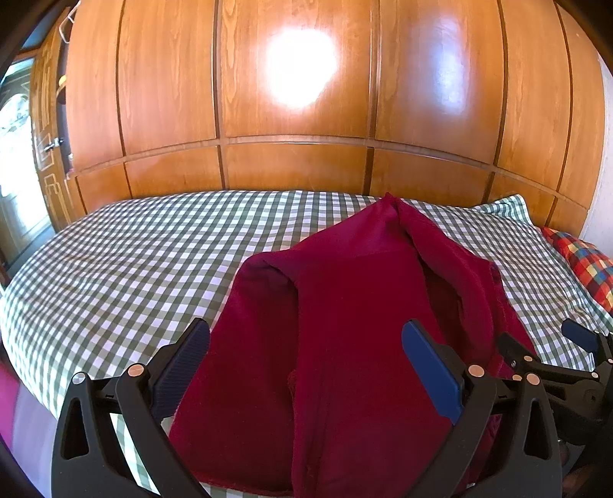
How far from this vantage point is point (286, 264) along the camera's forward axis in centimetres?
27.5

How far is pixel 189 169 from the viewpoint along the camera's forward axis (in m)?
0.590

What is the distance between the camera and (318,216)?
46.0 centimetres

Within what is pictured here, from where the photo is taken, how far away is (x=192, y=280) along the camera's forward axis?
30.6cm

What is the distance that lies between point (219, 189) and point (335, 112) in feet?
1.242

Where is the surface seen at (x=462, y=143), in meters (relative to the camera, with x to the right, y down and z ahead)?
(0.426, -0.311, 0.490)

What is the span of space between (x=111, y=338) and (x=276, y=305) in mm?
222

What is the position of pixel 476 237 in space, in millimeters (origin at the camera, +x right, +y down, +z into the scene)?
(374, -44, 424)

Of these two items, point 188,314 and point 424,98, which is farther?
point 424,98

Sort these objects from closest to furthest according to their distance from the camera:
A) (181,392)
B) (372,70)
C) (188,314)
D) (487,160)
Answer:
(181,392), (188,314), (372,70), (487,160)

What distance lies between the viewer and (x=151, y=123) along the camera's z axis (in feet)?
1.650

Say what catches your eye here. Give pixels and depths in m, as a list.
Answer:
- checked bed (134,268): 0.322 m

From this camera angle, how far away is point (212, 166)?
588mm

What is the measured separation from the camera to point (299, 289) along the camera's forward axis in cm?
25.7

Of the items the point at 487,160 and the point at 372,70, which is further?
the point at 487,160

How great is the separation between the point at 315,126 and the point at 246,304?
46.8 centimetres

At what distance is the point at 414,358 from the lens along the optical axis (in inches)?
3.59

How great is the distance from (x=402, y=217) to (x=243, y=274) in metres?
0.248
